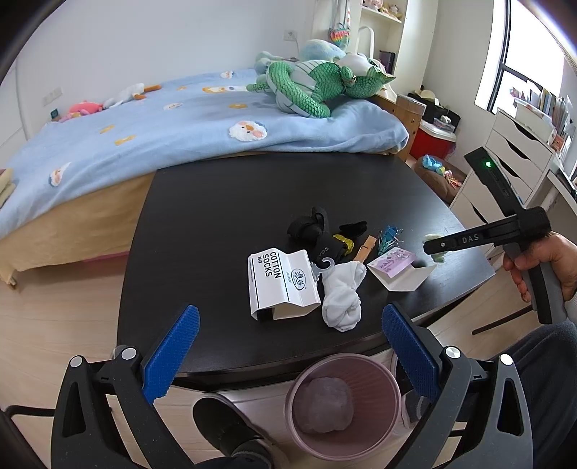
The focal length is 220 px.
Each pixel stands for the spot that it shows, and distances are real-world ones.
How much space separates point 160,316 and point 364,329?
223 mm

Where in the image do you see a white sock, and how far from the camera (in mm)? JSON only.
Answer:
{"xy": [342, 292], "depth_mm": 208}

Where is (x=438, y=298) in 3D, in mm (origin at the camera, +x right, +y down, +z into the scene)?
(199, 73, 246)

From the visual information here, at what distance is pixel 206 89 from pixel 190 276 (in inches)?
40.53

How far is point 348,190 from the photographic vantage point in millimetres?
382

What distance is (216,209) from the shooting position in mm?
321

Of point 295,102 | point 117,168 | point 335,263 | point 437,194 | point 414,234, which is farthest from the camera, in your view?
point 437,194

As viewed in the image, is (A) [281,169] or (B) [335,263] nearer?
(B) [335,263]

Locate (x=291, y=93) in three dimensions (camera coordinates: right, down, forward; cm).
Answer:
(0.2, -35.9, 44.0)

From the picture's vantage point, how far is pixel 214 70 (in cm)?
104.1

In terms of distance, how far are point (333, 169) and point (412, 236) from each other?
207 millimetres

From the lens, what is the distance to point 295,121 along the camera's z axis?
0.454 meters

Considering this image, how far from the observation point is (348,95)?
0.564 metres

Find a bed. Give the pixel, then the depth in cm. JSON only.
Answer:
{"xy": [180, 126], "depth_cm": 45.8}

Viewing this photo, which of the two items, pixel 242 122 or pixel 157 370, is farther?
pixel 242 122

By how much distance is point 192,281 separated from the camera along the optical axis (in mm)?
238

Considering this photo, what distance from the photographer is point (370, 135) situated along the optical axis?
467 mm

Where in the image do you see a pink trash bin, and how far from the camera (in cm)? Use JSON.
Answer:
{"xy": [342, 407], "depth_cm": 42.0}

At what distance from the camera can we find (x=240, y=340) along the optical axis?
0.660 feet

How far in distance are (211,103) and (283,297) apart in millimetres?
790
